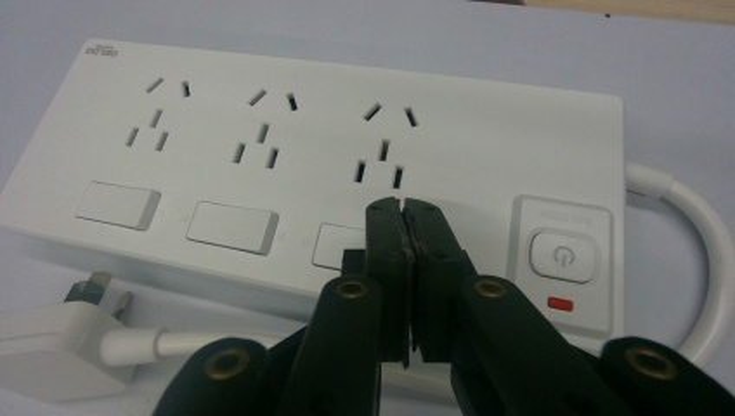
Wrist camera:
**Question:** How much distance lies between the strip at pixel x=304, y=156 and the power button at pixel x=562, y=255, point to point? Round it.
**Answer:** I get 3 inches.

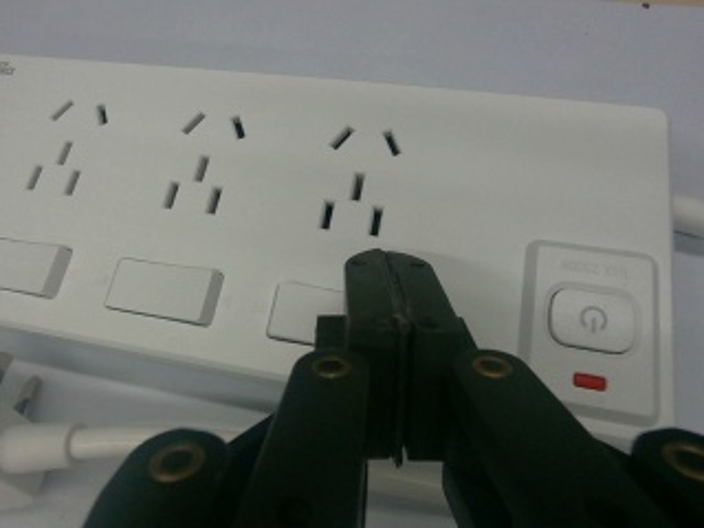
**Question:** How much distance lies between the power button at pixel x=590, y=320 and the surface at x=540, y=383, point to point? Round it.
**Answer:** I get 2 inches.

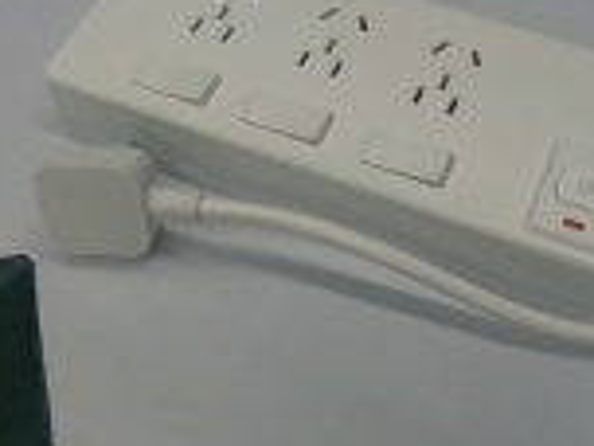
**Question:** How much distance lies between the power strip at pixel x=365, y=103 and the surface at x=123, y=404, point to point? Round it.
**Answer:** I get 5 inches.

